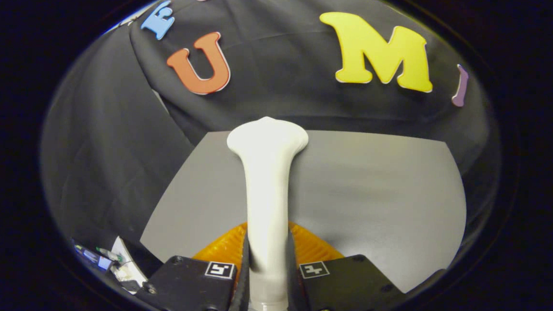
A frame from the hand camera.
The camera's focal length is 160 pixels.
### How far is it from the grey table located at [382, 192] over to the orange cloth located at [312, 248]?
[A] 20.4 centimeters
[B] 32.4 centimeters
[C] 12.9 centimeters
[C] 12.9 centimeters

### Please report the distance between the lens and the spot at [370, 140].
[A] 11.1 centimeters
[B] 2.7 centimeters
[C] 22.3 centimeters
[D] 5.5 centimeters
[C] 22.3 centimeters

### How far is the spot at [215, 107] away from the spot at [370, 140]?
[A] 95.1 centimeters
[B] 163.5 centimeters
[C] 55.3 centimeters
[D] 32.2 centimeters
[C] 55.3 centimeters

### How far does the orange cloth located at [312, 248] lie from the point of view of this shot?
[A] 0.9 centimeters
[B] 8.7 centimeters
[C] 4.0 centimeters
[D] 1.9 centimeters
[B] 8.7 centimeters

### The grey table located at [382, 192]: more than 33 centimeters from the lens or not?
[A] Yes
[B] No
[B] No

